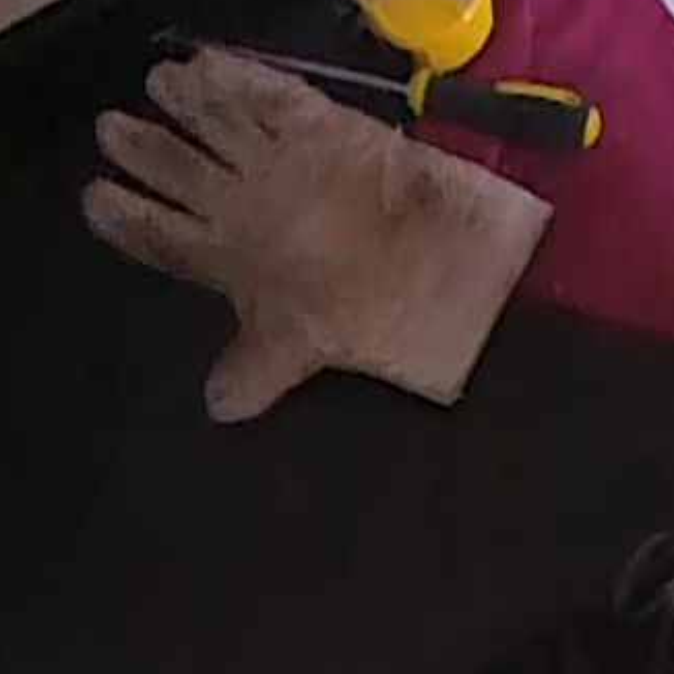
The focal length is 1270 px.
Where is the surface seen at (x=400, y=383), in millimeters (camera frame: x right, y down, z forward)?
(34, 25, 676)

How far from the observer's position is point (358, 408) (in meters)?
0.684

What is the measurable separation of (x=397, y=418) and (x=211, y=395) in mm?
102

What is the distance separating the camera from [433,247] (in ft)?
2.278

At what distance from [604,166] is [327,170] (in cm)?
15.5

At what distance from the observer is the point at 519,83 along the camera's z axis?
0.716 m

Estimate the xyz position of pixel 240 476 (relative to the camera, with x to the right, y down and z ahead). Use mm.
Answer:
(-54, 79, 720)

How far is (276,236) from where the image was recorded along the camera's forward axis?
690 mm

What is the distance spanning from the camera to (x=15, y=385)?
724 mm

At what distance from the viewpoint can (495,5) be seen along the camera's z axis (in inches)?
29.81

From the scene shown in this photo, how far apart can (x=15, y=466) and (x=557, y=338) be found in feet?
1.030

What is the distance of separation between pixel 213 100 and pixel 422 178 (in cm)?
12.0

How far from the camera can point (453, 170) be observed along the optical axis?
702mm

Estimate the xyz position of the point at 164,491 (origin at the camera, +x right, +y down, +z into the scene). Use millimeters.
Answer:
(-98, 88, 731)

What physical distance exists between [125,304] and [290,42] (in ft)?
0.606

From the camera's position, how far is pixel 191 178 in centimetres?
70.7

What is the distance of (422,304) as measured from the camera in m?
0.679

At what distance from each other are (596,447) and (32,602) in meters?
0.341
